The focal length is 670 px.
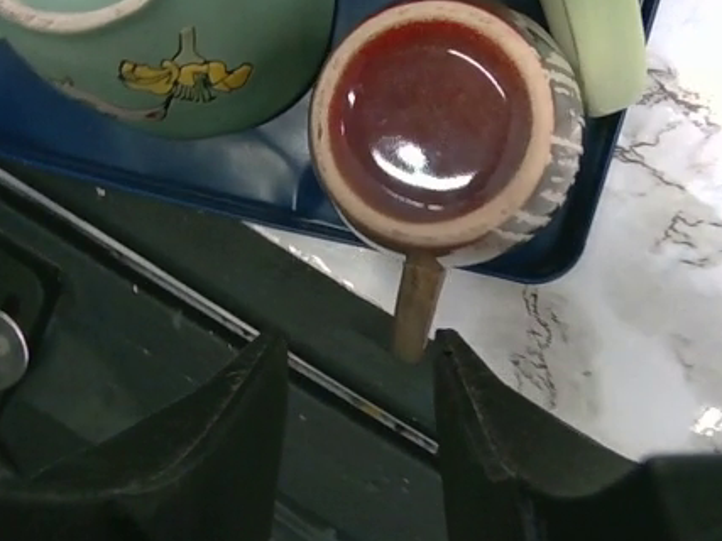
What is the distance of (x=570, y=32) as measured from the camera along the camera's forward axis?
134 mm

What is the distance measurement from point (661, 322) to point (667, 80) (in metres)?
0.071

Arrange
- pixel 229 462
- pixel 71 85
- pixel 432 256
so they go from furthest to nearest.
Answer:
pixel 71 85
pixel 432 256
pixel 229 462

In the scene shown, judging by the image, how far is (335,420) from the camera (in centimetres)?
23.0

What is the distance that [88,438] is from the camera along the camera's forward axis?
0.806 ft

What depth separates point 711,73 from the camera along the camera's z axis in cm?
17.9

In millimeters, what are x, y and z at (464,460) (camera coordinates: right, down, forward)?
(14, 25, 87)

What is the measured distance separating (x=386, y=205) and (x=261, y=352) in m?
0.038

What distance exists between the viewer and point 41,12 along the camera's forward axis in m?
0.145

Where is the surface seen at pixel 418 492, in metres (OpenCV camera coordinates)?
(0.020, 0.077, 0.229)

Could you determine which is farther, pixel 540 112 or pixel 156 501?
pixel 540 112

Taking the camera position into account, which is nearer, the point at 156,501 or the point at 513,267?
the point at 156,501

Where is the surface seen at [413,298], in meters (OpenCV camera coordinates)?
(0.013, 0.007, 0.160)

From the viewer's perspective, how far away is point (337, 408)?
229mm

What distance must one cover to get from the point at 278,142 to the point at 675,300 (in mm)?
129

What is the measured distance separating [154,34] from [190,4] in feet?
0.035

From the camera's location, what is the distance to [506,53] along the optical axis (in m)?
0.108

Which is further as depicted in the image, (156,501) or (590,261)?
(590,261)

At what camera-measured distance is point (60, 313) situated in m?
0.239

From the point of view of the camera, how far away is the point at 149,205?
227 millimetres

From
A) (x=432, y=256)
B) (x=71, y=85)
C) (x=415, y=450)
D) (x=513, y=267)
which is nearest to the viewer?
(x=432, y=256)

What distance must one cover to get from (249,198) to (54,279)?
8.2 centimetres

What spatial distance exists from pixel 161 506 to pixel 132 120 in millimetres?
143
